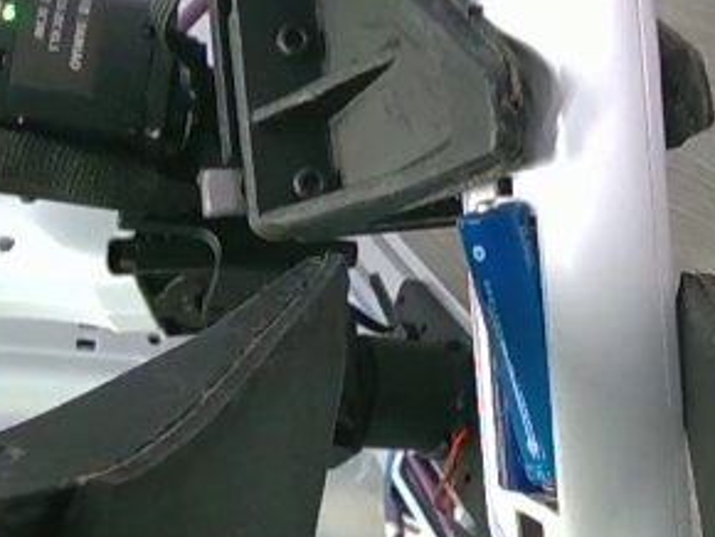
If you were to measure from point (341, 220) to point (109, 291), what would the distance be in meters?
0.18

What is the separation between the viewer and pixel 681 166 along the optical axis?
42.0cm

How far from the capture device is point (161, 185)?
0.29m

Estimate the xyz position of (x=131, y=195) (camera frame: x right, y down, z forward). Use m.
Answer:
(-0.064, -0.022, 0.293)

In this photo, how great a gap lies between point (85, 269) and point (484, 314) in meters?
0.22

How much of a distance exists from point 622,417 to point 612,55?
52 millimetres

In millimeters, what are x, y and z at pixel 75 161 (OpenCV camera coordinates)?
(-77, -31, 282)

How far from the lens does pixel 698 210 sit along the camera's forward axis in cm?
40.6

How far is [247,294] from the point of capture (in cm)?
33.2

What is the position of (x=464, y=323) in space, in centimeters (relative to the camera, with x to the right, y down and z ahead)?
(6.4, 3.2, 57.7)

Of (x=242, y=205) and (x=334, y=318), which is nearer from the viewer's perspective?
(x=334, y=318)

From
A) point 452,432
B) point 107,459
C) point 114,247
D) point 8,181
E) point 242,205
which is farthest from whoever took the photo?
point 452,432

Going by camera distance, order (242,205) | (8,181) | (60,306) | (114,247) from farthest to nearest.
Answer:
1. (60,306)
2. (114,247)
3. (8,181)
4. (242,205)

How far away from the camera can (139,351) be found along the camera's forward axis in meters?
0.46

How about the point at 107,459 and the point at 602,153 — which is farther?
the point at 602,153

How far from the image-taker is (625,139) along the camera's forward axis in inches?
5.18

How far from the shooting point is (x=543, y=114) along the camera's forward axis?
5.37 inches

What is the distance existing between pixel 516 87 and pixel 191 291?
228mm

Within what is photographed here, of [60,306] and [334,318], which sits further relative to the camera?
[60,306]

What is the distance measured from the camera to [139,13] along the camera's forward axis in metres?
0.28

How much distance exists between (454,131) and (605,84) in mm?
23

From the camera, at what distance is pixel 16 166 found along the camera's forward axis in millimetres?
279

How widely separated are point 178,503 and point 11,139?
21.3 centimetres
